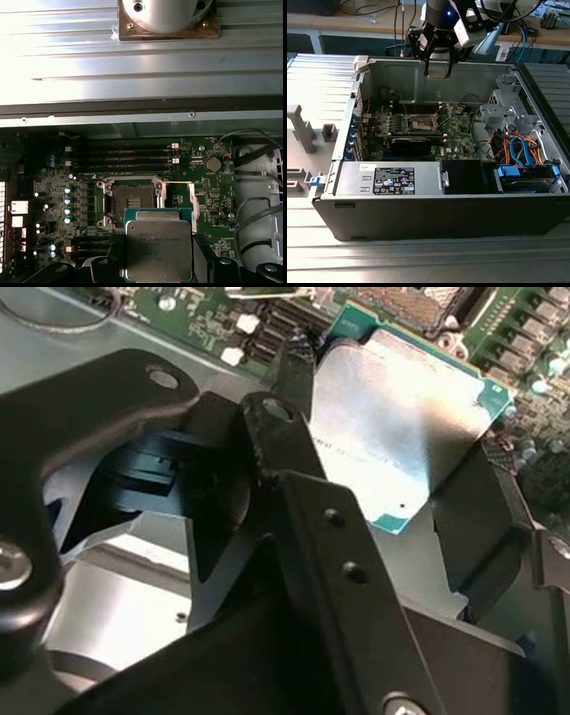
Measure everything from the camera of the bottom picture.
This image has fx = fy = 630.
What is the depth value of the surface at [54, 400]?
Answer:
3.6 inches.
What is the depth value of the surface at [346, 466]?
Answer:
6.0 inches.
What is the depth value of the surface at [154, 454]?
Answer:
4.2 inches.
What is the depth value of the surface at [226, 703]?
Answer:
2.7 inches.
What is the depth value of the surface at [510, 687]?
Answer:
3.4 inches.
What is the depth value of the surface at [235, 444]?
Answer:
4.4 inches.
